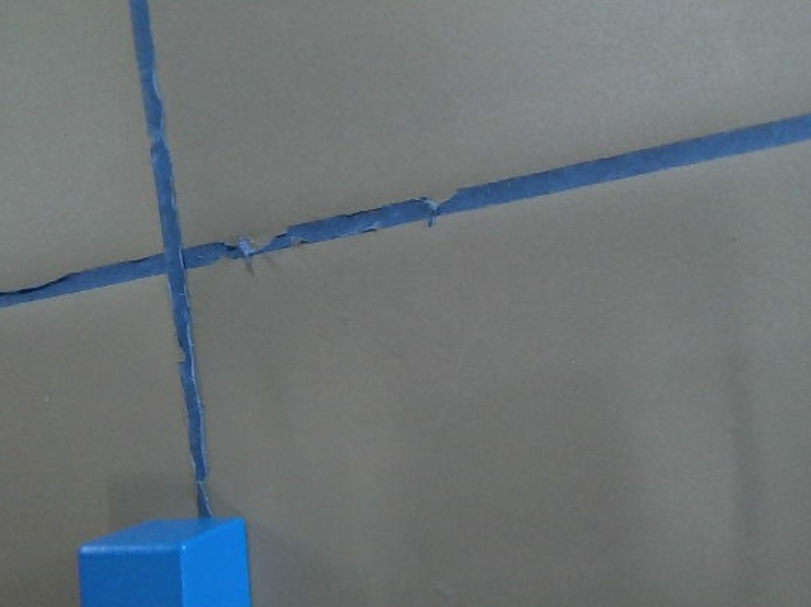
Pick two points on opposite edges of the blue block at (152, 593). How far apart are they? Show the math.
True size ≈ 6.9 cm
Endpoints: (81, 596), (250, 591)
Apparent size = sqrt((250 - 81)^2 + (596 - 591)^2) = 169 px
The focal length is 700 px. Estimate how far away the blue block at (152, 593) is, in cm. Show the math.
Depth = focal length * true size / apparent size = 700 * 6.9 / 169 = 28.6 cm
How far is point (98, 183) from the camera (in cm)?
34.2
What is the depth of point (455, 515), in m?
0.300
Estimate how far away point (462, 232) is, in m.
0.301
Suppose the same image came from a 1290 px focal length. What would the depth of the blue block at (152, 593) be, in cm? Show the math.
Depth = focal length * true size / apparent size = 1290 * 6.9 / 169 = 52.7 cm
